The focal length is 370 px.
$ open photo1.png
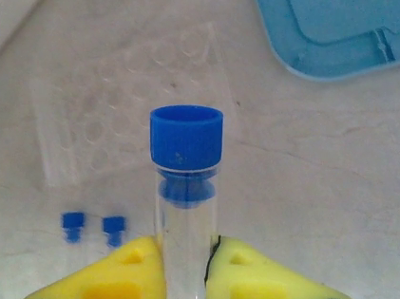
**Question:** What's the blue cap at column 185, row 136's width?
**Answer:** Roughly 15 millimeters.

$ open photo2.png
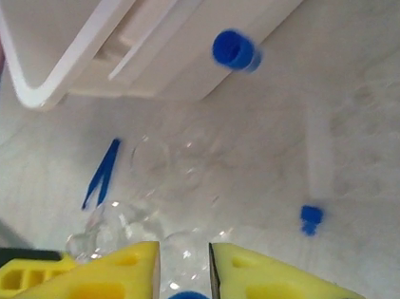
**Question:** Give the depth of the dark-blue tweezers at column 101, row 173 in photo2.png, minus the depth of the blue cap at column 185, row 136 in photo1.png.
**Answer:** 382 millimeters.

